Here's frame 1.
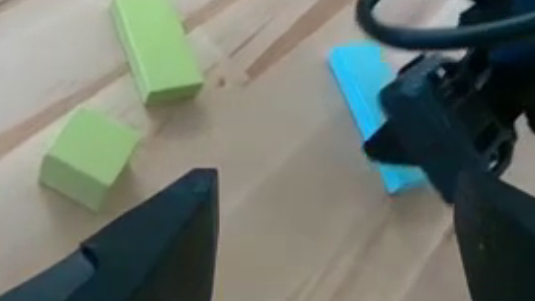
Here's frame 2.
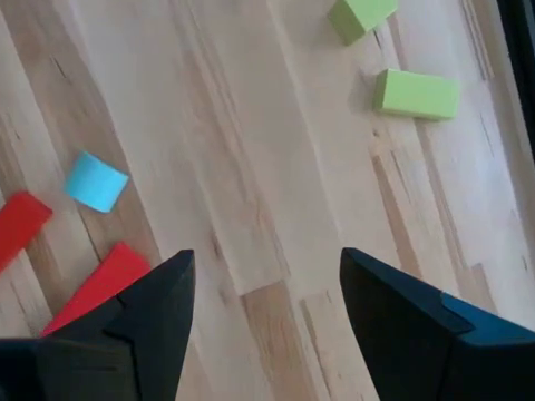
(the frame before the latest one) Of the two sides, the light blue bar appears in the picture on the right.
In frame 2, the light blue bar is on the left.
